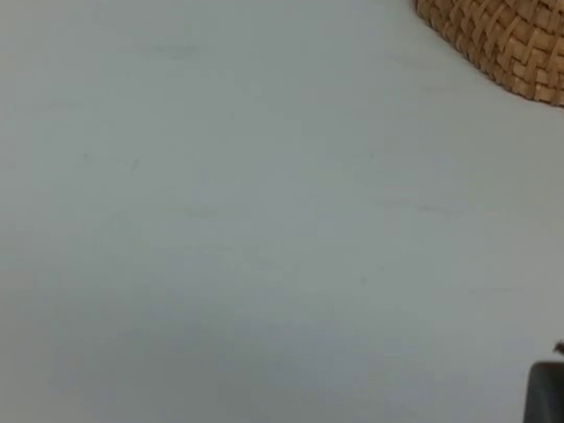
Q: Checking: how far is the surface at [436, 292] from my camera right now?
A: The surface at [436, 292] sits about 26.3 cm away.
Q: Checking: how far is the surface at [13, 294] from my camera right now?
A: The surface at [13, 294] sits about 24.1 cm away.
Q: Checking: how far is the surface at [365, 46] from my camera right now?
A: The surface at [365, 46] sits about 33.5 cm away.
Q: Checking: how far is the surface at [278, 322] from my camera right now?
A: The surface at [278, 322] sits about 24.7 cm away.
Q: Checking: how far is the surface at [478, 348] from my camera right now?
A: The surface at [478, 348] sits about 25.1 cm away.
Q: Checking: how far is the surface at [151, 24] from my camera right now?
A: The surface at [151, 24] sits about 32.5 cm away.
